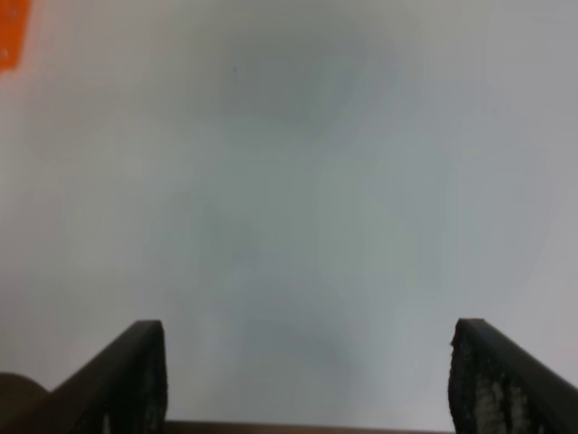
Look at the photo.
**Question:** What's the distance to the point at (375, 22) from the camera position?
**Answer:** 39.2cm

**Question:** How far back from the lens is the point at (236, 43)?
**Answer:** 38.9cm

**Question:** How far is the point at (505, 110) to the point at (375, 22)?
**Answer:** 11.0cm

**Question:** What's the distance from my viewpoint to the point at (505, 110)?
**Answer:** 38.3cm

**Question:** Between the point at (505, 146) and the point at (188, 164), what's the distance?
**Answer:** 21.7cm

